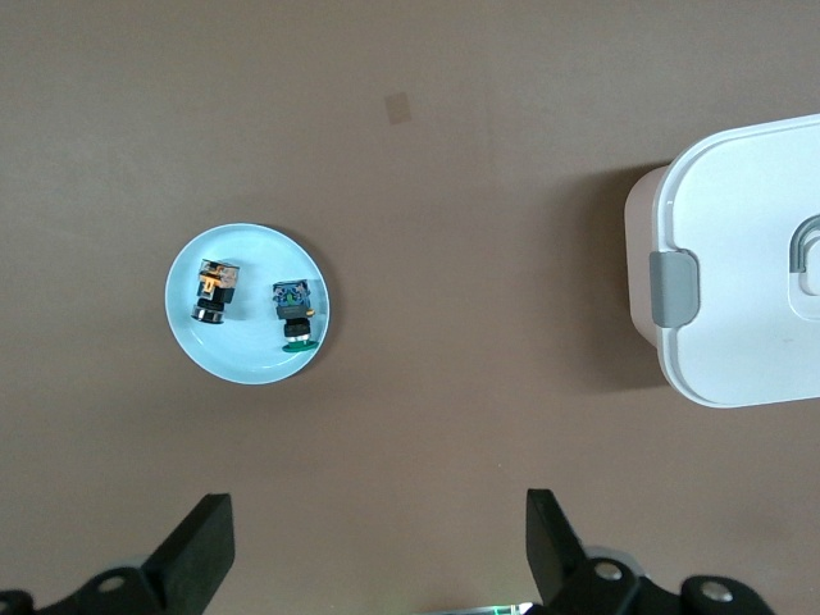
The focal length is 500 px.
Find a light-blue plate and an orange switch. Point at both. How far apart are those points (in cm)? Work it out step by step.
Light-blue plate: pixel (250, 358), depth: about 58.5 cm
Orange switch: pixel (215, 290), depth: about 53.4 cm
Offset across the image: about 8.0 cm
Depth offset = 58.5 - 53.4 = 5.1 cm
Straight-line distance = sqrt(offset across the image^2 + depth offset^2) = sqrt(8.0^2 + 5.1^2) = 9.5 cm
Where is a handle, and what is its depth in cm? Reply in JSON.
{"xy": [797, 249], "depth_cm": 40.0}
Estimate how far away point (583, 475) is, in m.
0.618
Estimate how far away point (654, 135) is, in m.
0.526
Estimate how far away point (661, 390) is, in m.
0.591
